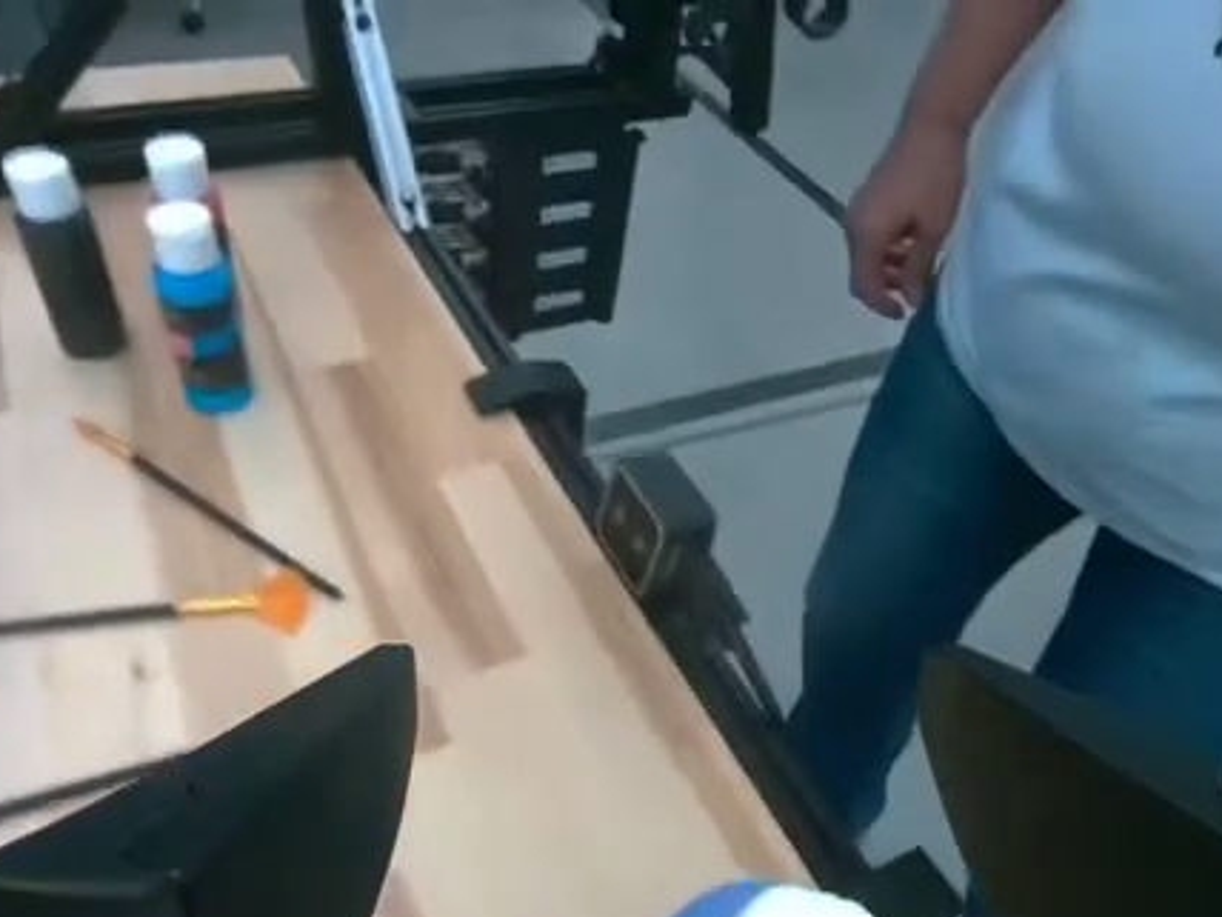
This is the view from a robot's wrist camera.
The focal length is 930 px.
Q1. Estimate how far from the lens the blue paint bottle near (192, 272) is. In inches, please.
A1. about 16 inches

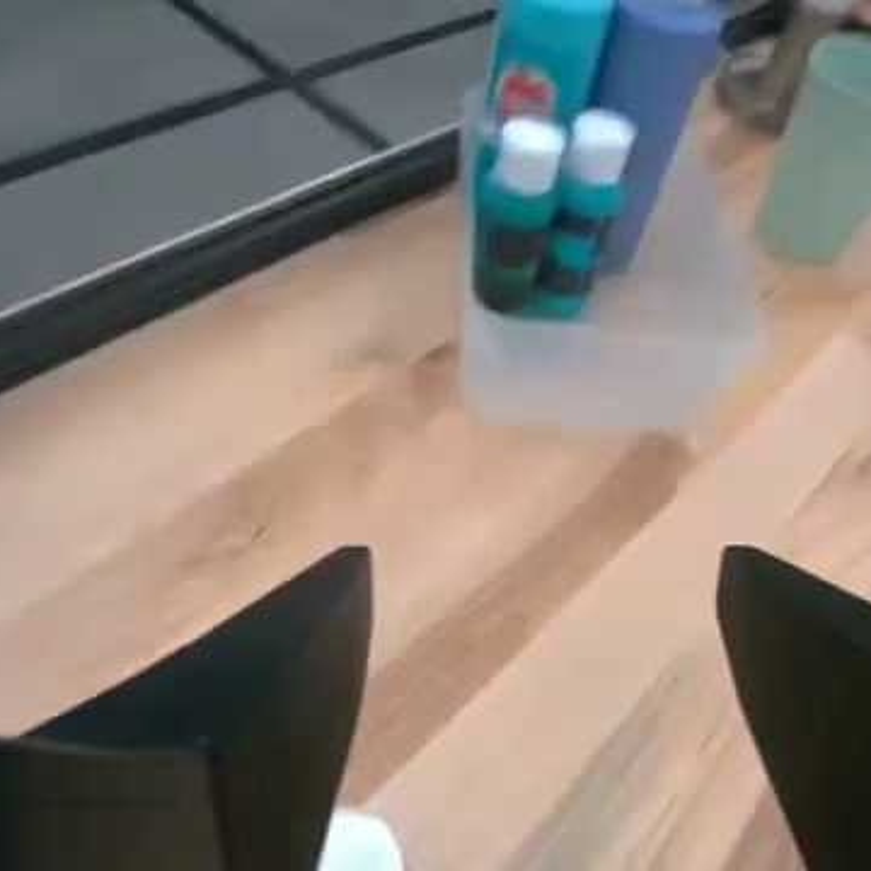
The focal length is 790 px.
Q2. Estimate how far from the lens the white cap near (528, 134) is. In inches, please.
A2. about 13 inches

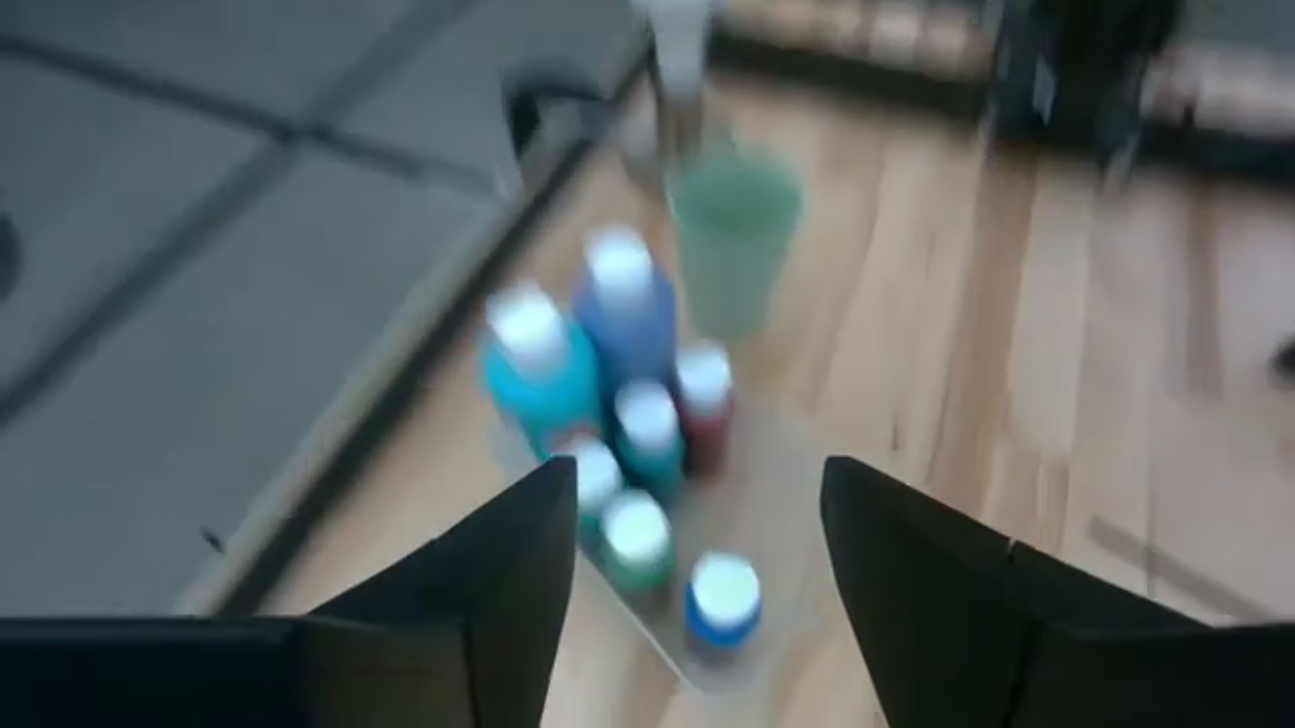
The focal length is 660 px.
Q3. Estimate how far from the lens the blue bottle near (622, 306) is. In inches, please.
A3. about 11 inches

